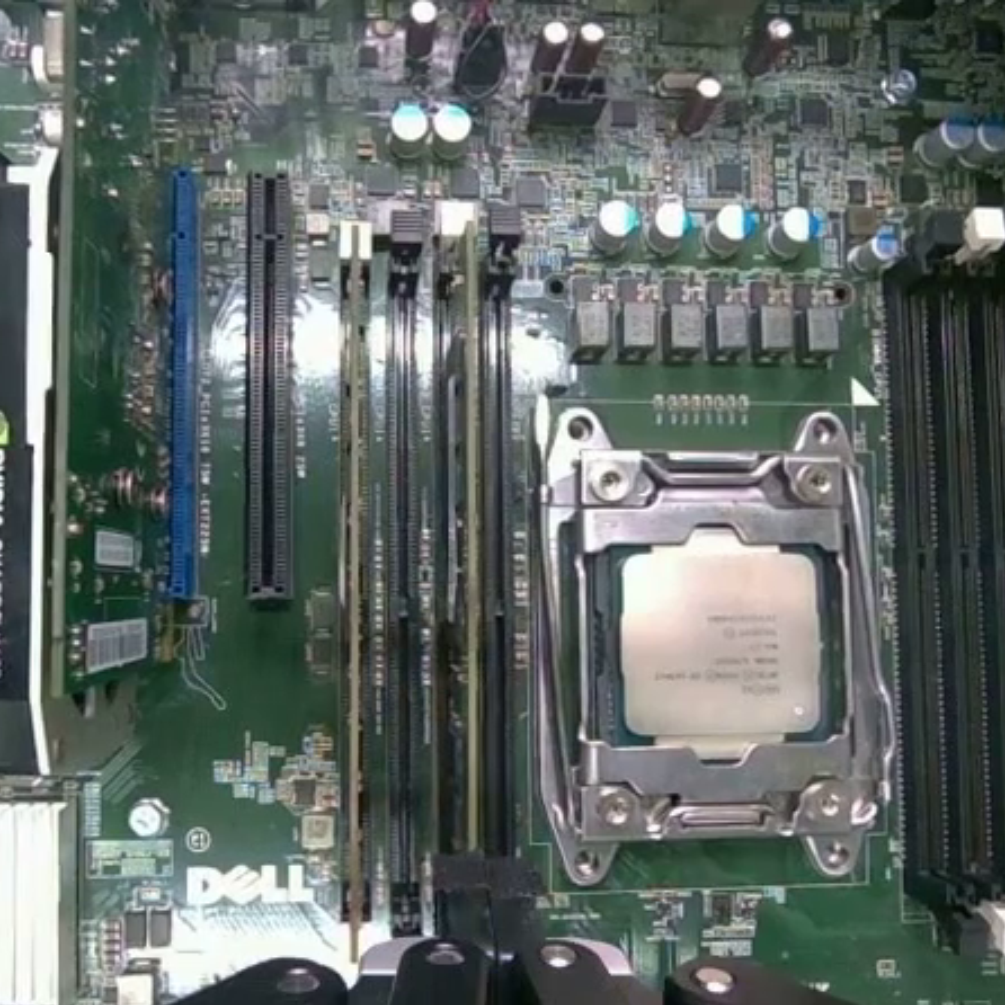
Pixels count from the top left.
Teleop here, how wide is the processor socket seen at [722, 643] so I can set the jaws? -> 4.4 cm
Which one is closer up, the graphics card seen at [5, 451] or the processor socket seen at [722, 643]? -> The graphics card
